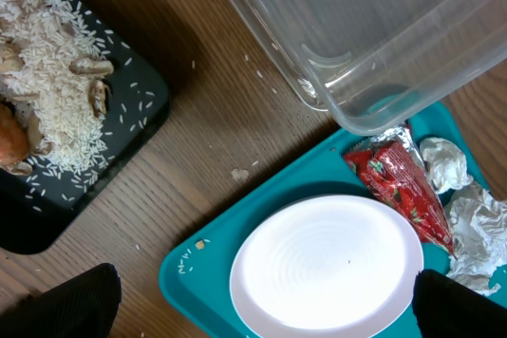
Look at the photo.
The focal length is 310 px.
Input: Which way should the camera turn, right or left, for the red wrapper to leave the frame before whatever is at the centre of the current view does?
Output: left
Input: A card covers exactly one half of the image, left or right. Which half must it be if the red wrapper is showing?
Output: left
